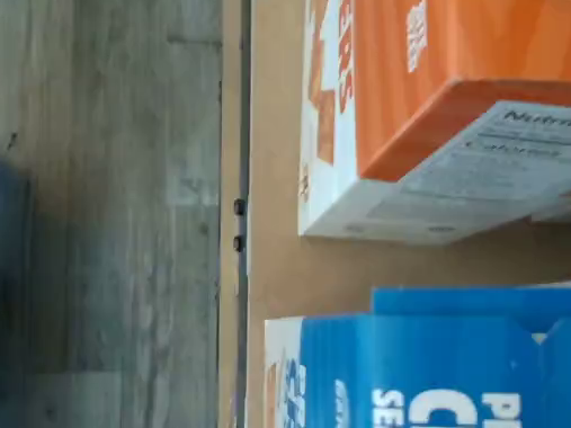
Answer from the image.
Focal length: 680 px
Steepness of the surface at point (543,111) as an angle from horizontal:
89 deg
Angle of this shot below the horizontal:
79 deg
